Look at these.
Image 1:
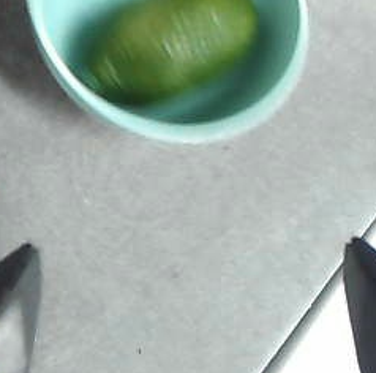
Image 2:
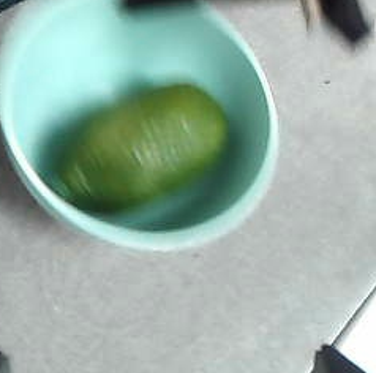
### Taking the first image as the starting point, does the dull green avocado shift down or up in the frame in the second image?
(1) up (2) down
(2)

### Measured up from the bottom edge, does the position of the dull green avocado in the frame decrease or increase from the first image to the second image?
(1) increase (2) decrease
(2)

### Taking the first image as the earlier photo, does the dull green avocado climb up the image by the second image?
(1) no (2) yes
(1)

